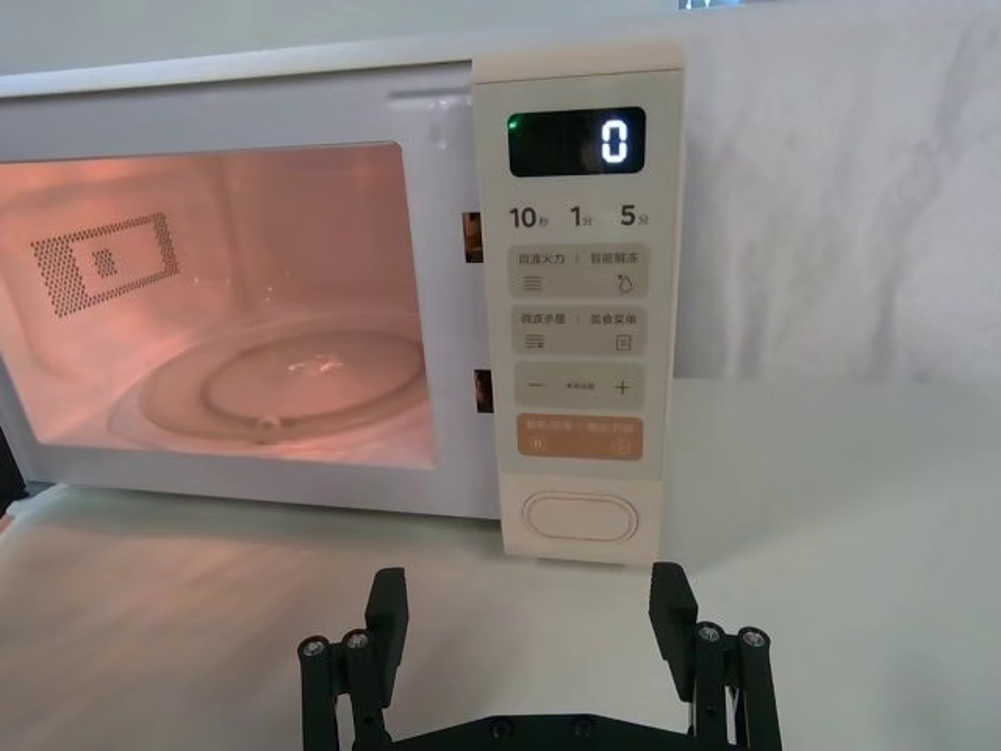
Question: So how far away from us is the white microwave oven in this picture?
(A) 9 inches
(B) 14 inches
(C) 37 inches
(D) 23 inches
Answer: (A)

